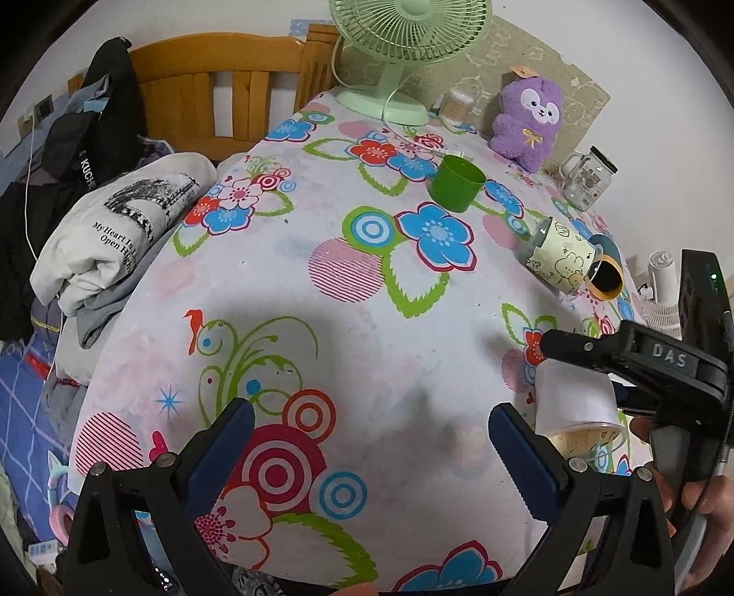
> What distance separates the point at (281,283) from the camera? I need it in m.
It's roughly 0.188 meters from the lens.
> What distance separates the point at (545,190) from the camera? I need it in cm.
Depth: 42.8 centimeters.
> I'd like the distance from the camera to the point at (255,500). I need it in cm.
The camera is 12.0 centimeters from the point at (255,500).
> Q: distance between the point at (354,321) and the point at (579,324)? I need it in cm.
I get 25.8 centimeters.
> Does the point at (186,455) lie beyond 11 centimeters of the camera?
no
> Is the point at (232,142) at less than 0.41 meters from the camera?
no
